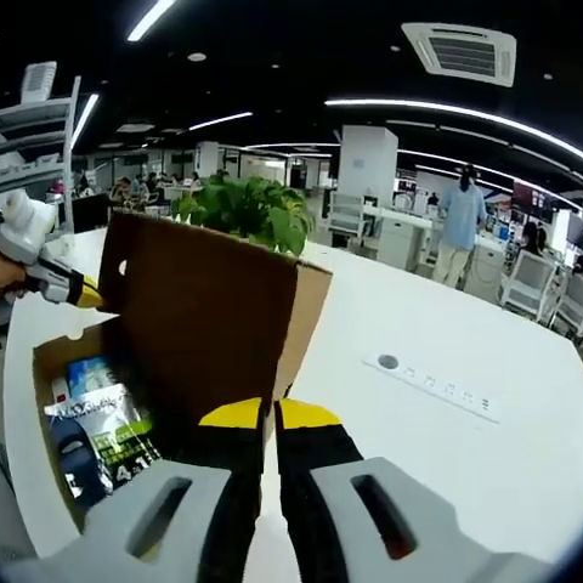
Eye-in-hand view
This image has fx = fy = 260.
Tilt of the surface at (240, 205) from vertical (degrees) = 2
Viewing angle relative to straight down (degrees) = 65
